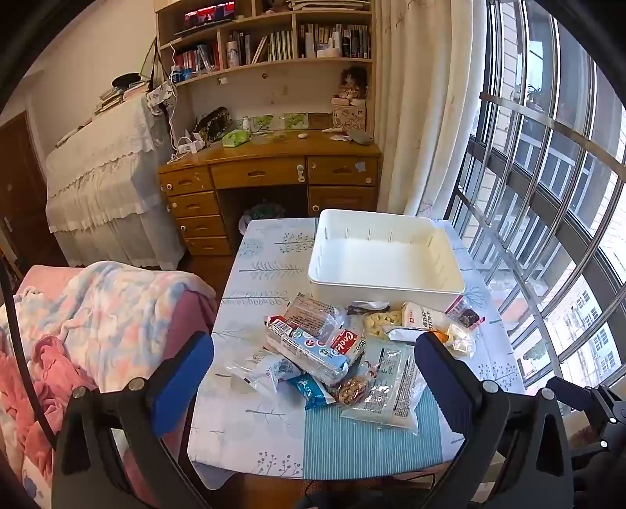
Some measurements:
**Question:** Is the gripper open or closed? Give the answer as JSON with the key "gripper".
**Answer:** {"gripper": "open"}

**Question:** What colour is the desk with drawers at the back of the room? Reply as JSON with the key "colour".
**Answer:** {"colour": "brown"}

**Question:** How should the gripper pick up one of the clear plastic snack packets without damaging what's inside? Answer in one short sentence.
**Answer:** Pinch it gently by a loose edge of the wrapper so the contents aren't crushed.

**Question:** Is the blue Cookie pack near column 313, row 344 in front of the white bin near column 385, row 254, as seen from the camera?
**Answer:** yes

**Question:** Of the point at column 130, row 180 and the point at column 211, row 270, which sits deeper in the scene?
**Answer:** the point at column 211, row 270

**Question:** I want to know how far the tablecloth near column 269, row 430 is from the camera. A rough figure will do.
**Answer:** 323 millimetres

